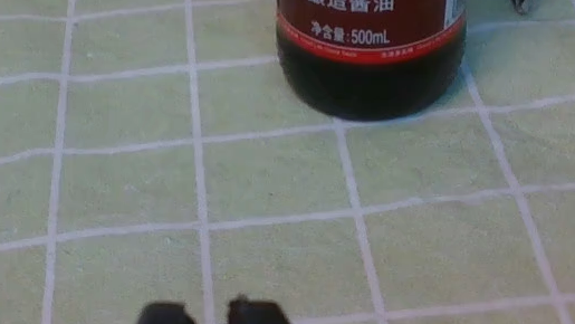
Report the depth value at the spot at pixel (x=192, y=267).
approximately 0.301m
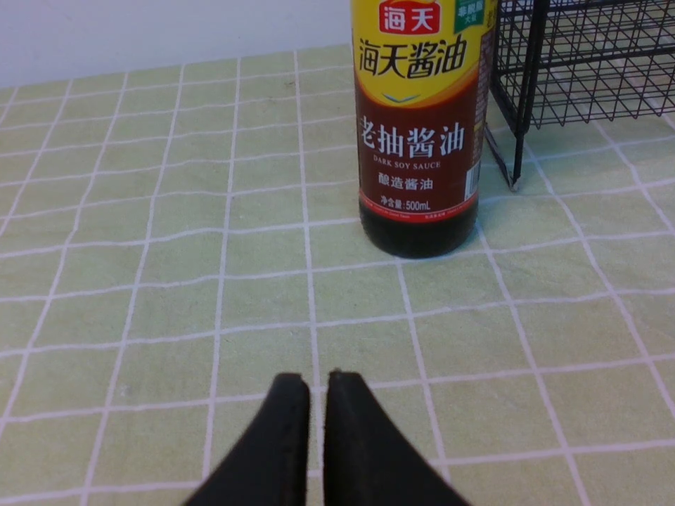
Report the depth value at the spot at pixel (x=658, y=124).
approximately 0.427m
